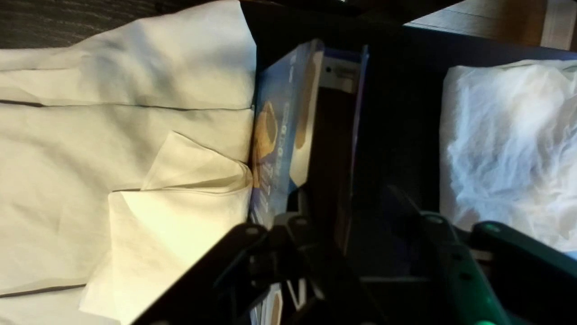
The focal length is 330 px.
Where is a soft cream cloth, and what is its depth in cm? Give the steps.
Position in the image: (173, 218)
Endpoints: (83, 301), (227, 158)
Apparent span = sqrt((227 - 83)**2 + (301 - 158)**2) = 203 px
True span ~ 16.3 cm
Distance = focal length * true span / apparent span = 330 * 16.3 / 203 = 26.5 cm
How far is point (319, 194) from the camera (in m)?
0.16
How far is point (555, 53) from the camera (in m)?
0.41
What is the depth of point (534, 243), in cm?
11.1
